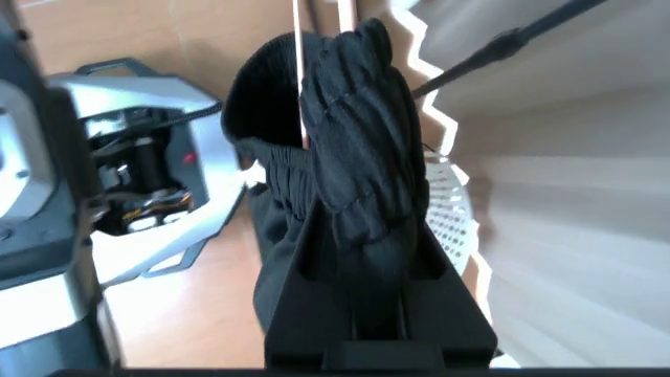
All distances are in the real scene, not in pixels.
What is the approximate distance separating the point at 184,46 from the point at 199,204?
1.828ft

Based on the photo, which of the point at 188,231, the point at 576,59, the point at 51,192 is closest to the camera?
the point at 51,192

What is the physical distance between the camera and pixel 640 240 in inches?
24.91

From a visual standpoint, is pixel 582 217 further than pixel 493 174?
No

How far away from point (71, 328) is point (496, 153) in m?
1.061

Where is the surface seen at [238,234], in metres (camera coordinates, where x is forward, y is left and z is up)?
(1.158, 0.321, -0.159)

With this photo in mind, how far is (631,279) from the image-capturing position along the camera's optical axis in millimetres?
683

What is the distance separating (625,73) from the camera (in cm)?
57.7

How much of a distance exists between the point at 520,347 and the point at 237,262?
1.092 metres

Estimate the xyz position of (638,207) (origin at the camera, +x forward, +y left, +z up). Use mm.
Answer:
(624, -582, -38)

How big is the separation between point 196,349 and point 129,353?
0.688 ft

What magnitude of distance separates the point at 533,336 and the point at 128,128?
1430 millimetres

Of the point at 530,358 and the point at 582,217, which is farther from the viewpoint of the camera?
the point at 530,358

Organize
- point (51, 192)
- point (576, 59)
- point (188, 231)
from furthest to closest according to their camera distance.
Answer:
1. point (188, 231)
2. point (576, 59)
3. point (51, 192)

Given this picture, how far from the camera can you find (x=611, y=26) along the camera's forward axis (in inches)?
20.97

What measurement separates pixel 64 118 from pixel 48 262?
16.5 centimetres

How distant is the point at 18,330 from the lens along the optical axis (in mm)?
306

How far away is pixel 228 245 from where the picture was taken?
1.153m

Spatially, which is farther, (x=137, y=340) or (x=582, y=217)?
(x=137, y=340)

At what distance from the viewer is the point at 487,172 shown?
1112mm

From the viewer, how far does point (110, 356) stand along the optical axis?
33.9 cm

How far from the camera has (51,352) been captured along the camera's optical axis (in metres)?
0.312

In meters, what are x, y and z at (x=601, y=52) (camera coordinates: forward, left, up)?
(0.579, -0.474, 0.236)
